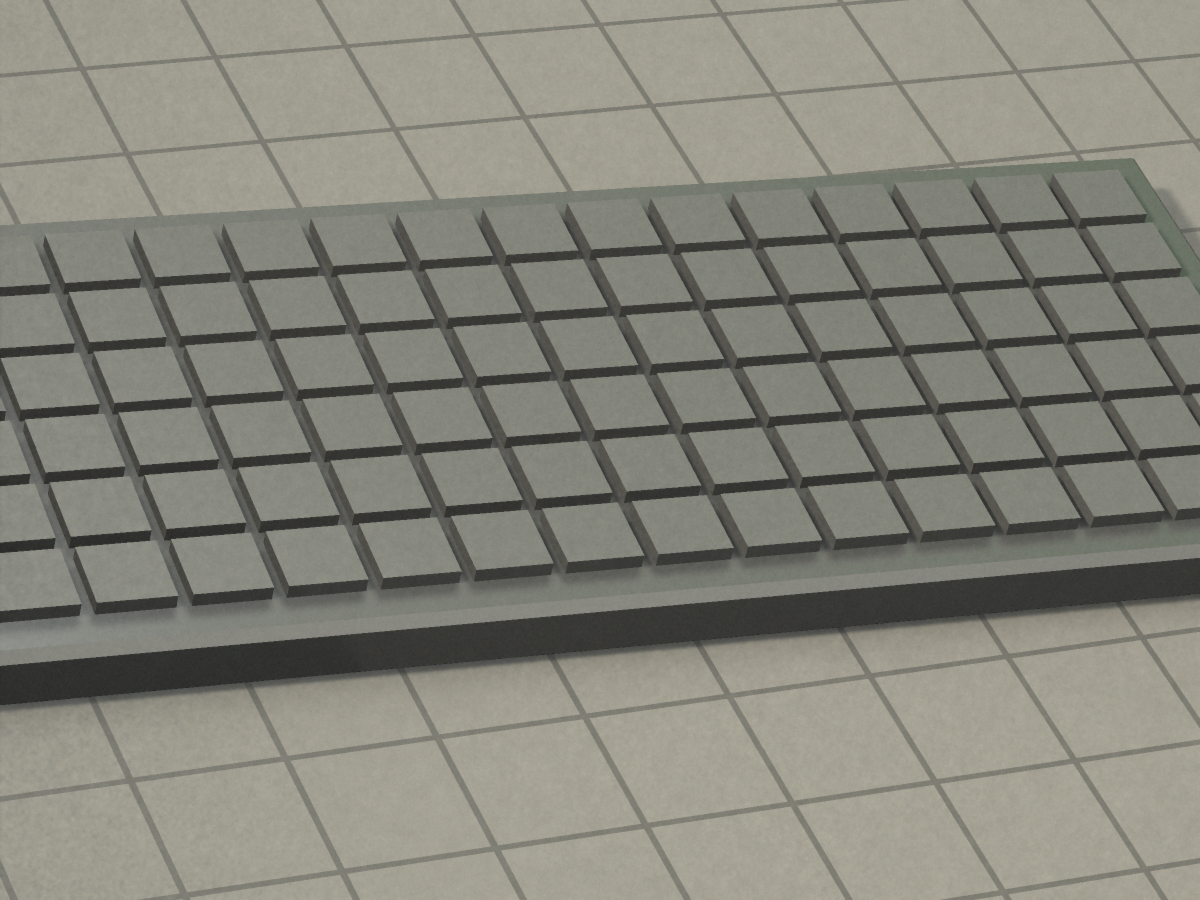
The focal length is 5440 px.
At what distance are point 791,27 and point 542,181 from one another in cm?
9.4

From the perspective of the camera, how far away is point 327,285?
1.11 metres

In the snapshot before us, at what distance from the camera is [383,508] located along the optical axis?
1057 millimetres

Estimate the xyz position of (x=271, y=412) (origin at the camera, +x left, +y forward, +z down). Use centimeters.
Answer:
(6.5, 107.3, -0.7)

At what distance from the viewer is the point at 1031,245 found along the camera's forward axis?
116.5cm

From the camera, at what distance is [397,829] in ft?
3.32

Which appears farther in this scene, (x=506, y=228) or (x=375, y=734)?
(x=506, y=228)

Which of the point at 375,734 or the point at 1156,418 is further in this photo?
the point at 1156,418

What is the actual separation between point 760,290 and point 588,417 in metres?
0.06

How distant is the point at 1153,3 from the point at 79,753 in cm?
38.6

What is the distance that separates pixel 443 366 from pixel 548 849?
4.84 inches

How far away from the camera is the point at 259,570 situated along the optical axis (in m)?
1.04

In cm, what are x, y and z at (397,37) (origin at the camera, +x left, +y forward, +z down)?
(4.5, 121.1, -9.2)

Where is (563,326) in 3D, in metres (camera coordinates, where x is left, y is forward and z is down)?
(0.007, 1.112, -0.025)

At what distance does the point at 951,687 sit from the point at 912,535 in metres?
0.03

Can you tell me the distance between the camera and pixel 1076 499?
1103mm

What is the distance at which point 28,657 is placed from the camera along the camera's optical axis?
1011 millimetres

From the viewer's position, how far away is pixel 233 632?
40.38 inches

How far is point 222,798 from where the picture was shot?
1010mm

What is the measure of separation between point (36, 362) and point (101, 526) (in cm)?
5.0
